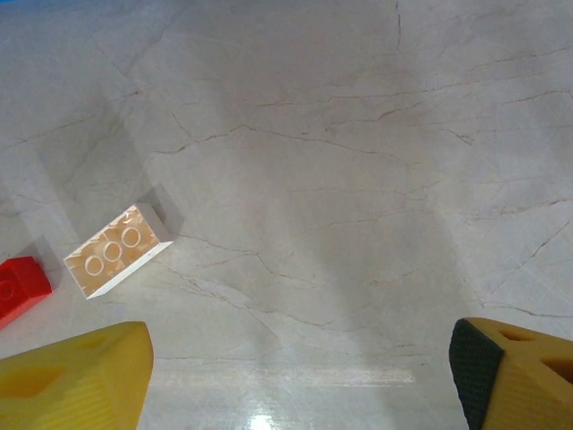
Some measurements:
(1) In image terms, which way, right or left, should the gripper shift to go from the tan brick @ column 118, row 250 over to the red brick @ column 11, row 293?
A. left
B. right
Solution: A
(2) If air were blown at the red brick @ column 11, row 293 from the outside inward toward the photo's middle, which way would the red brick @ column 11, row 293 be pushed, left or right?
A. right
B. left
Solution: A
